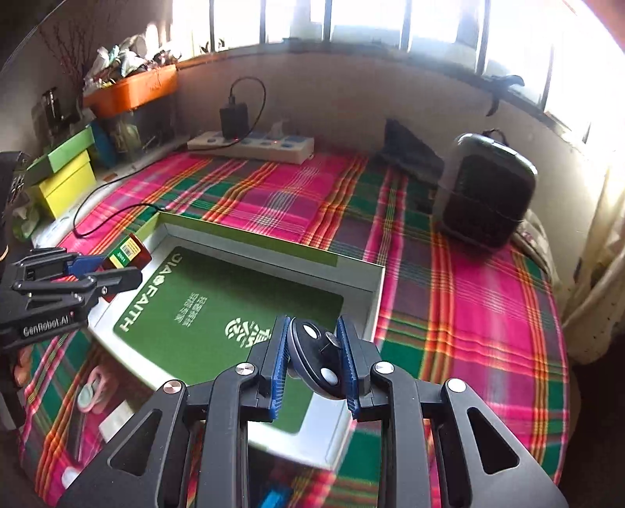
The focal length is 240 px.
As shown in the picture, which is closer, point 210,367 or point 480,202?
point 210,367

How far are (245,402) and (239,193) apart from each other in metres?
0.288

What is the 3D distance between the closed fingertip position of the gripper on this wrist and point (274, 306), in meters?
0.071

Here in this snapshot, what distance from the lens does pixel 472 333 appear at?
18.0 centimetres

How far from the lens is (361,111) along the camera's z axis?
366mm

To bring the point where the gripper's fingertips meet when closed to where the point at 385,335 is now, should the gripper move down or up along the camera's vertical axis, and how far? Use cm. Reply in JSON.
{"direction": "down", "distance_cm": 2.2}

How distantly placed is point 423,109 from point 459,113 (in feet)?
0.217

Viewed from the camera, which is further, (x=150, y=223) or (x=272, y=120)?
(x=272, y=120)

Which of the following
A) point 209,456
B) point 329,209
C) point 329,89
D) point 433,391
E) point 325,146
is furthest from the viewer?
point 325,146

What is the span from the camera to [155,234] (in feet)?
0.748

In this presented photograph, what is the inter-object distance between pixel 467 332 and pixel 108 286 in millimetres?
294

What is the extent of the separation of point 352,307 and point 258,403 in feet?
0.460

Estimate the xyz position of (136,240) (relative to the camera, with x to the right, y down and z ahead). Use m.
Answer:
(-0.139, -0.018, 0.155)

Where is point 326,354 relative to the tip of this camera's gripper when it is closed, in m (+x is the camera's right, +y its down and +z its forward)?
(0.005, 0.001, -0.035)

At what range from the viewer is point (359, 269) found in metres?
0.188

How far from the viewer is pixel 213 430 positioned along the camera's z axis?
46 mm

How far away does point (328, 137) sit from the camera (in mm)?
426

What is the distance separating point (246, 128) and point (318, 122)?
0.140 meters

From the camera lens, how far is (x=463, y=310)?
197mm

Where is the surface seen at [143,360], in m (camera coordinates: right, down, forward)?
(-0.137, 0.080, 0.149)

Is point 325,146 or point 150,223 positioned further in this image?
point 325,146

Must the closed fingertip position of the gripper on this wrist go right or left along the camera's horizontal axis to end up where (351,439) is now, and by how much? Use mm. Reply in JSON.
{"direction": "right", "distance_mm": 26}

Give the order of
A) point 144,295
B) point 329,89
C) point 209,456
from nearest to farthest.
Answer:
point 209,456
point 144,295
point 329,89

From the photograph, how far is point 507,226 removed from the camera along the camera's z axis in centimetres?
20.9

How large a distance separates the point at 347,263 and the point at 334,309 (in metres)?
0.039

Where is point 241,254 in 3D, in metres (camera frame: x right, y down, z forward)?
(-0.066, -0.007, 0.222)

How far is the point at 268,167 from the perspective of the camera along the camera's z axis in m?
0.363
